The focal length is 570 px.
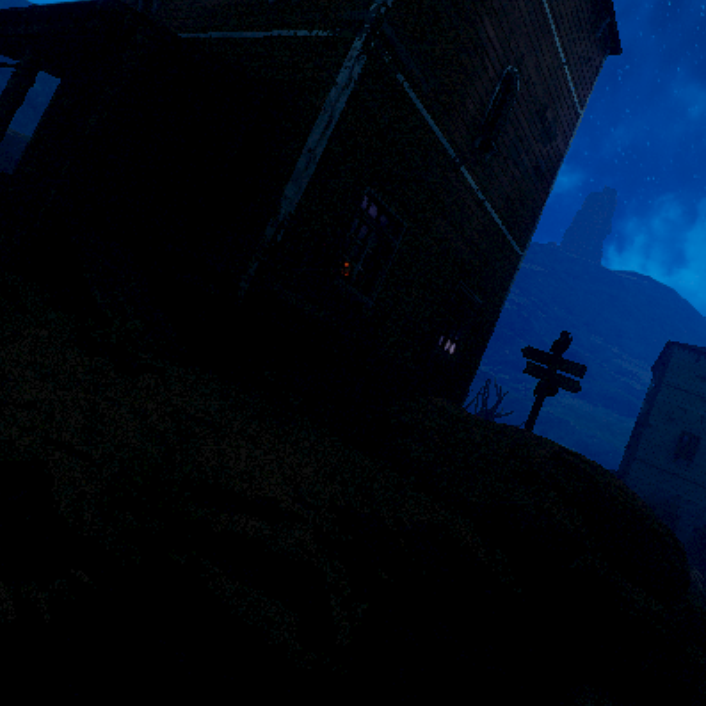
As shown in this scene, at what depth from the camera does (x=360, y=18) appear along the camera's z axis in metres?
7.49

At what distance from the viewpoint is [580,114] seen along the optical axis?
14038 millimetres

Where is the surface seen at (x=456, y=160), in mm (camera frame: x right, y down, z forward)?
(1891, -3553, 10154)

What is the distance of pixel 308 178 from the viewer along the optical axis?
7378 millimetres

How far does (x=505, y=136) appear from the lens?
11.4 m

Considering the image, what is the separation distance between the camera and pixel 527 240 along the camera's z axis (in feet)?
45.8

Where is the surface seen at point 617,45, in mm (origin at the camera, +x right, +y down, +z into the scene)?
(6788, -7912, 13997)

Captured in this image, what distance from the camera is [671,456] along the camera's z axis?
28.8m

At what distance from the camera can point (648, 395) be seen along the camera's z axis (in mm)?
34223

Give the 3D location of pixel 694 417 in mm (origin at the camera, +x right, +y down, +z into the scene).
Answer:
(16529, 2902, 28735)

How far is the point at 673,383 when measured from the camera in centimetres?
2930

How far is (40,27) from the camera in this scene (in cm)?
796
